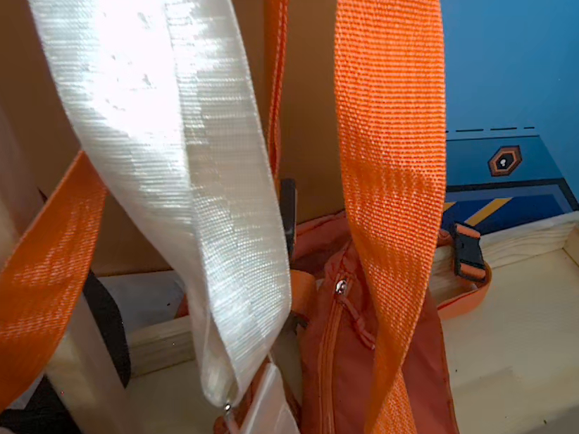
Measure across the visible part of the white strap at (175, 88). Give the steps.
Physical size ≈ 4.9 cm
Edge pixels: (68, 120), (248, 68)
Size in the image = √((248 − 68)² + (120 − 68)²) = 187 px
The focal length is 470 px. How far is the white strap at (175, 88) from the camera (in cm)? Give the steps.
Depth = focal length × physical size / size in the image = 470 × 4.9 / 187 = 12.3 cm
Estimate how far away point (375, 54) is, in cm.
14.4
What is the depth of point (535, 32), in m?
0.497
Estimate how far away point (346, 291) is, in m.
0.425
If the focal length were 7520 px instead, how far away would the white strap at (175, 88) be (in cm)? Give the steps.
Depth = focal length × physical size / size in the image = 7520 × 4.9 / 187 = 197.0 cm
